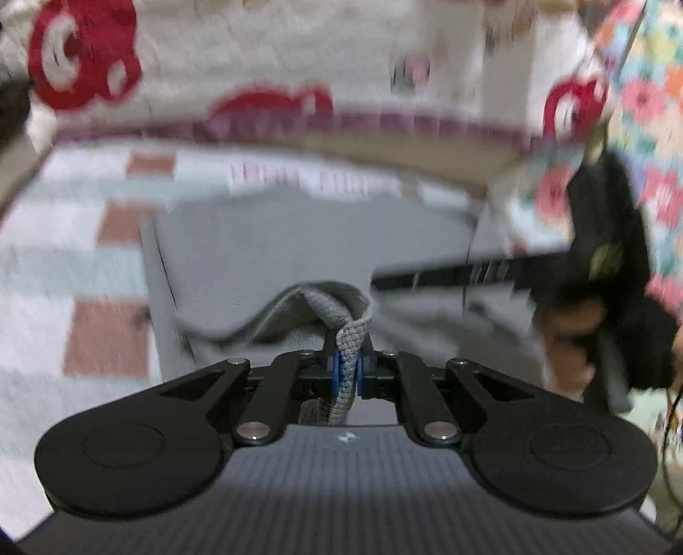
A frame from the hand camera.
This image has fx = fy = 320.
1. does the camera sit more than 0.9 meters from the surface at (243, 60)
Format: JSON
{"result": false}
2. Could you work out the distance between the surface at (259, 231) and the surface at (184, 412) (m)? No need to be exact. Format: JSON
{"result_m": 0.25}
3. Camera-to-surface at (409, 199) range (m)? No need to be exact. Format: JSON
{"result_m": 0.51}
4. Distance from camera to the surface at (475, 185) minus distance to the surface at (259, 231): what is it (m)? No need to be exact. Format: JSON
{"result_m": 0.38}
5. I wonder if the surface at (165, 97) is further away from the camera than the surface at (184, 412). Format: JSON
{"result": true}
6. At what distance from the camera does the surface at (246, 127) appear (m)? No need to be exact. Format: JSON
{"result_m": 0.44}
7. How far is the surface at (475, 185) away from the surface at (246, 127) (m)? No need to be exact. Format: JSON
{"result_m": 0.51}
